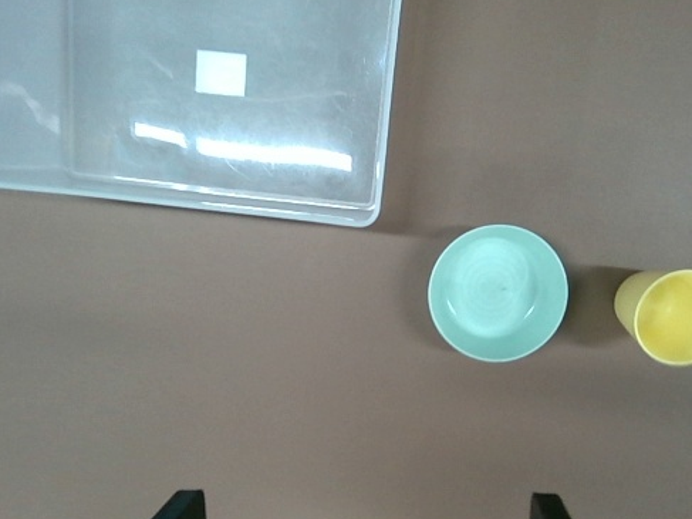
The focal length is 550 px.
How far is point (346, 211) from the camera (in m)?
0.505
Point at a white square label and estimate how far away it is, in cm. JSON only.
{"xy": [219, 70], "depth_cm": 49.1}
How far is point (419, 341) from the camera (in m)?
0.531
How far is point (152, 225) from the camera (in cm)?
52.1
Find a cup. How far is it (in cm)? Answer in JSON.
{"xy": [677, 312], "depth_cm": 49.5}
